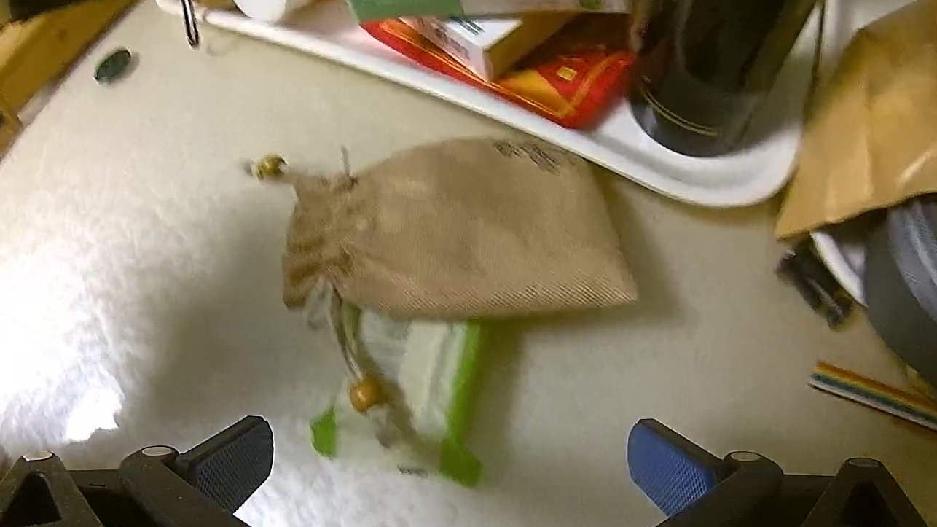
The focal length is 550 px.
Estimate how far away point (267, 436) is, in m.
0.122
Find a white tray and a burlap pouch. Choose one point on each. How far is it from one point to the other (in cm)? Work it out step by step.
White tray: pixel (700, 172), depth: about 23.4 cm
Burlap pouch: pixel (460, 232), depth: about 20.3 cm
Gap in the image plane: about 11.8 cm
Depth gap = 23.4 - 20.3 = 3.1 cm
Total distance = sqrt(gap in the image plane^2 + depth gap^2) = sqrt(11.8^2 + 3.1^2) = 12.2 cm
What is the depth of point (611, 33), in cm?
25.5
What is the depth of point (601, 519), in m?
0.191
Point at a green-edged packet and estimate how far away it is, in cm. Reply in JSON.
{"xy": [419, 377], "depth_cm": 19.2}
